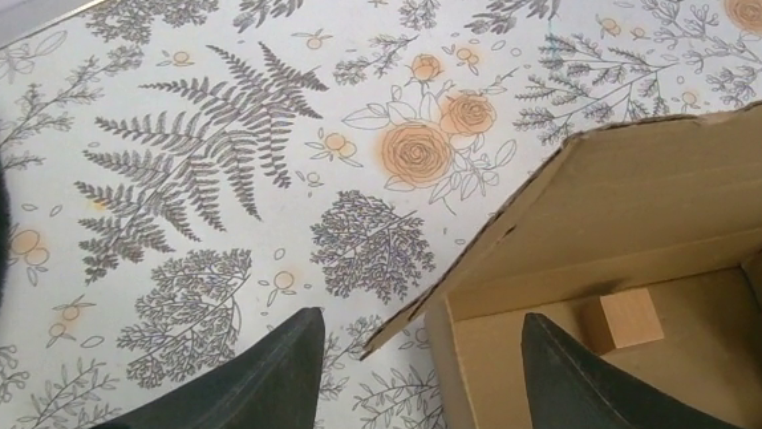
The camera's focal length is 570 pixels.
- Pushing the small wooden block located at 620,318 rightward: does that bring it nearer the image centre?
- no
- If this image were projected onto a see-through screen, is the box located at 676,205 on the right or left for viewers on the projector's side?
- right
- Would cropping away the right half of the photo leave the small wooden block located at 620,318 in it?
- no
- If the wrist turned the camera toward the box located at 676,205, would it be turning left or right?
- right
